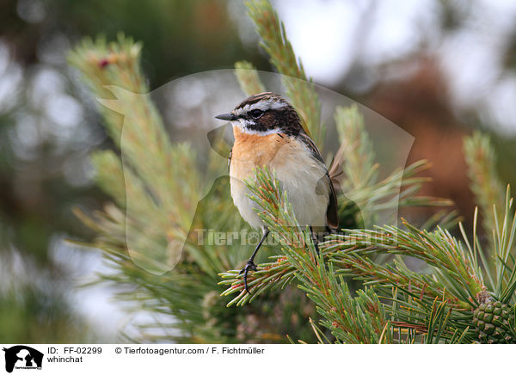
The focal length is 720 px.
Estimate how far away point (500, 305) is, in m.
0.333
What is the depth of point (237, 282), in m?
0.369
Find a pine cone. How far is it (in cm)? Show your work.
Pixel: (493, 322)
Opposite edges: (485, 302), (501, 343)
Size in the image = √((501 − 485)² + (343 − 302)²) = 44 px
True size ≈ 2.1 cm
Distance = focal length × true size / size in the image = 720 × 2.1 / 44 = 34.4 cm
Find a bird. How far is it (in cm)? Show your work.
Pixel: (284, 157)
Opposite edges: (253, 95), (316, 248)
Size in the image = √((316 − 253)² + (248 − 95)²) = 165 px
True size ≈ 9.4 cm
Distance = focal length × true size / size in the image = 720 × 9.4 / 165 = 41.0 cm
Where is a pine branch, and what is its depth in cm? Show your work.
Pixel: (316, 272)
Opposite edges: (247, 182), (371, 342)
Size in the image = √((371 − 247)² + (342 − 182)²) = 202 px
True size ≈ 9.5 cm
Distance = focal length × true size / size in the image = 720 × 9.5 / 202 = 33.9 cm
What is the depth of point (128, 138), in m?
0.444
